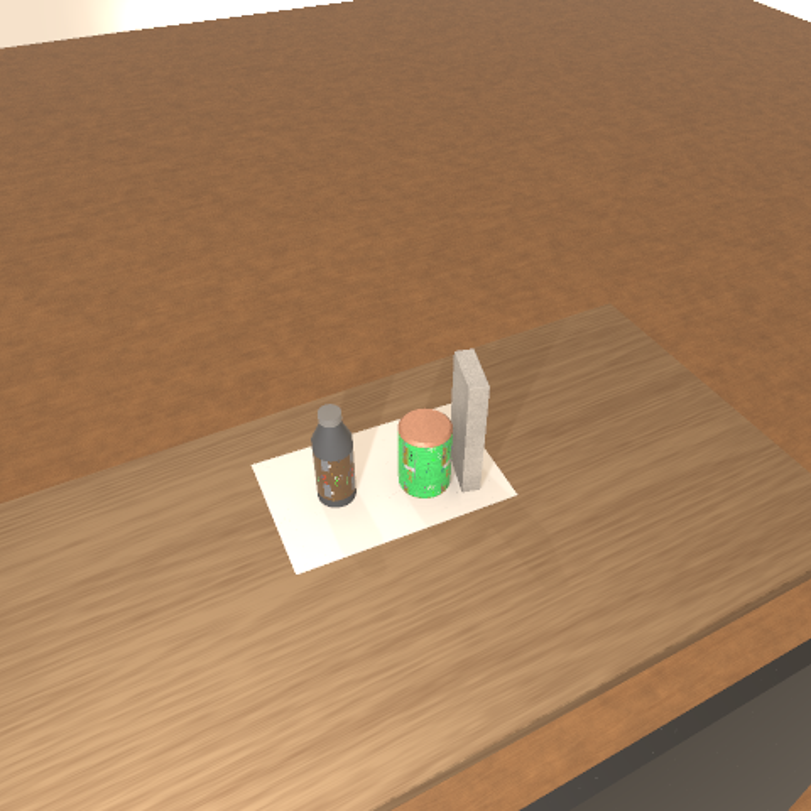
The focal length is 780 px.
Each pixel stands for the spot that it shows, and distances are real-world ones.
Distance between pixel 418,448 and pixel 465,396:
9.5 cm
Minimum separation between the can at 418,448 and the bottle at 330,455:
6.1 cm
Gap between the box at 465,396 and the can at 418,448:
1.0 cm
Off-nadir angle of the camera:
47 degrees
